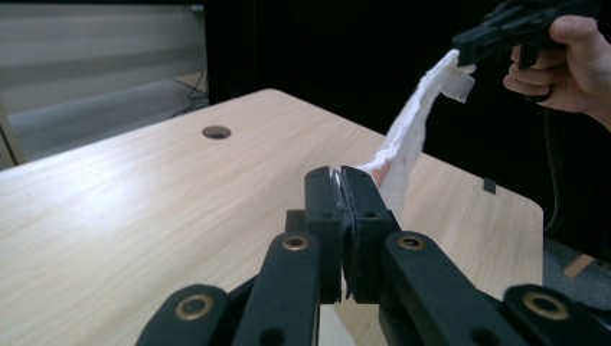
Question: Say the depth of the point at <77, 133>. A rough figure will do.
Answer: Roughly 155cm.

Question: For this image, determine the depth of the point at <81, 140>. A rough figure will do.
Answer: About 151cm from the camera.

Question: From the camera, how far is the point at <519, 165>? A rough figure will do.
Answer: Depth: 103cm.

Question: From where the camera stands, is the point at <84, 124> or the point at <375, 146> closer?
Answer: I'd say the point at <375, 146>.

Question: I need the actual distance from the point at <375, 146> to the point at <215, 195>, not the on-screen one. A rough figure will do.
Answer: About 32cm.

Question: Estimate the distance that separates the point at <77, 133> and the point at <519, 165>. A rough figure will do.
Answer: That's roughly 193cm.

Question: From this vantage point, how far off is the point at <215, 195>? A rough figure will do.
Answer: It's 41cm away.

Question: how far away is the point at <342, 329> from the camera in this shot
A rough figure will do.
Answer: Looks like 29cm.

